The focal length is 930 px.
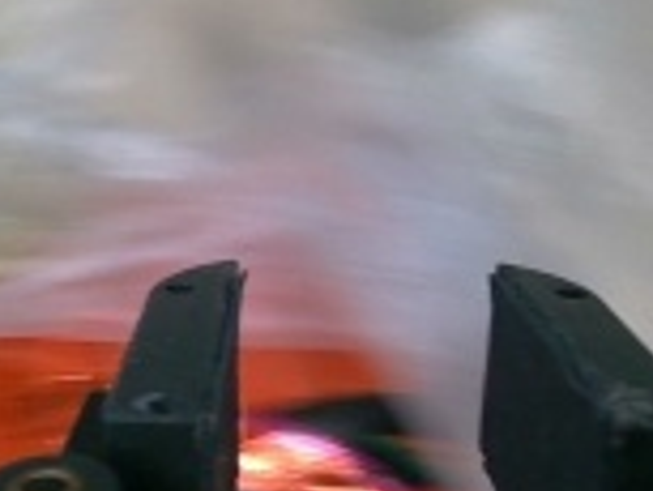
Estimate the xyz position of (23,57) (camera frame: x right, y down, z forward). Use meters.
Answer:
(-0.088, -0.054, 0.266)

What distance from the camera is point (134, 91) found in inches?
10.25

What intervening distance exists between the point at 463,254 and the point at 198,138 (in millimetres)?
78

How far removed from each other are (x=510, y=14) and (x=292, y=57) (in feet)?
0.211

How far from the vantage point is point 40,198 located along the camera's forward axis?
0.243 meters

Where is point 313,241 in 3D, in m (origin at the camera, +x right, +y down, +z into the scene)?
(-0.004, -0.001, 0.237)

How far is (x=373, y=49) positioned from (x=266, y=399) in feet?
0.356

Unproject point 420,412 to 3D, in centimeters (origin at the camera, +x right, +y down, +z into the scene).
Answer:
(2.1, 3.9, 21.6)

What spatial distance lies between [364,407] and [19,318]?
88 millimetres

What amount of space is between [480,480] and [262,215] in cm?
8.6

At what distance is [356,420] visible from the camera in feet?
0.704

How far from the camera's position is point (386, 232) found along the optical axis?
0.239 m

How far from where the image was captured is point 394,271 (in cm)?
23.3

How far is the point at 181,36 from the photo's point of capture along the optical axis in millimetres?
270

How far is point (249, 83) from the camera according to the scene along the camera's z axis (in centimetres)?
26.2

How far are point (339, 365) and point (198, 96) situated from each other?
89 millimetres

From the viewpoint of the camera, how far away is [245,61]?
26.5cm

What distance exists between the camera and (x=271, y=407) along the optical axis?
0.215 m
